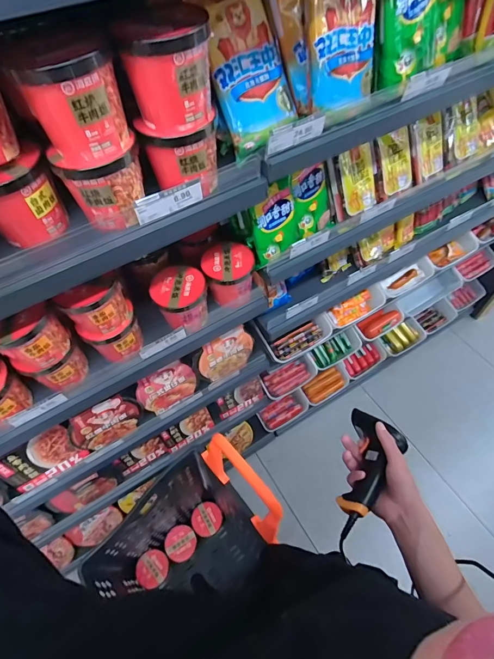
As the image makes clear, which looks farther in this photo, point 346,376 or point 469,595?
point 346,376

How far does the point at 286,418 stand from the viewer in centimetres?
155.4

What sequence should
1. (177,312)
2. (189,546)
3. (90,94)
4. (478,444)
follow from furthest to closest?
(478,444) > (189,546) > (177,312) > (90,94)

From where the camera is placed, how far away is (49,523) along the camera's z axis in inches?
44.85

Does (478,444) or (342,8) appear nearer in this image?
(342,8)

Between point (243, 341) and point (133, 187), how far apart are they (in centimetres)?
54.2

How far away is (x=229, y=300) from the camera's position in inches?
31.03

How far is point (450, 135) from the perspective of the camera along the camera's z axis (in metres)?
0.883

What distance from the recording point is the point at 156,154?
1.608ft

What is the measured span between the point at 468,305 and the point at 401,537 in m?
1.880

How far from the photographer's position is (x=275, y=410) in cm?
162.0

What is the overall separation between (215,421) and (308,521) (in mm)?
682

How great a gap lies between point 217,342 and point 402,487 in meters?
0.532

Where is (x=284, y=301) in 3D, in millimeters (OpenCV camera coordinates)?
(105, -78, 996)

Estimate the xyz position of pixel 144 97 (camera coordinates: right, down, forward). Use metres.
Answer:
(-0.124, -0.282, 0.436)

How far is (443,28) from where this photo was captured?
2.088 feet

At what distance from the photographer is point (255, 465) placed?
5.377ft

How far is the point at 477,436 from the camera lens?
188.9 cm

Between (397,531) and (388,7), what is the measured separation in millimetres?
751

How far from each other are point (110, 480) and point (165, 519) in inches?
12.42

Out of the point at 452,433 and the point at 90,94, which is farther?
the point at 452,433

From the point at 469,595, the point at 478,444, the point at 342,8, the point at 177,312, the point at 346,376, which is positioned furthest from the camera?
the point at 478,444

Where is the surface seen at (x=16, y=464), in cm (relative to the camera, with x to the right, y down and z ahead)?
(-54.0, 31.5, 84.1)
